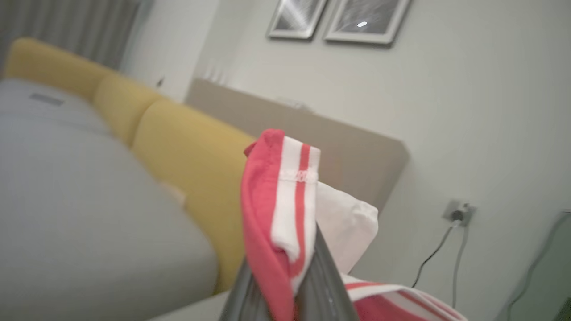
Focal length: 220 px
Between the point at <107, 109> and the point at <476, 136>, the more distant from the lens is the point at <107, 109>.
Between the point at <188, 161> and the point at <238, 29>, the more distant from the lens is the point at <238, 29>.
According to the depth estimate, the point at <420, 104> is 97.2 cm from the camera.
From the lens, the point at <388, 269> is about 96.1 cm away.
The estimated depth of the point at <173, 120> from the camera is 107.7 cm.
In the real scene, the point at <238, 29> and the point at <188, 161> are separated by 134.4 cm, point to point.
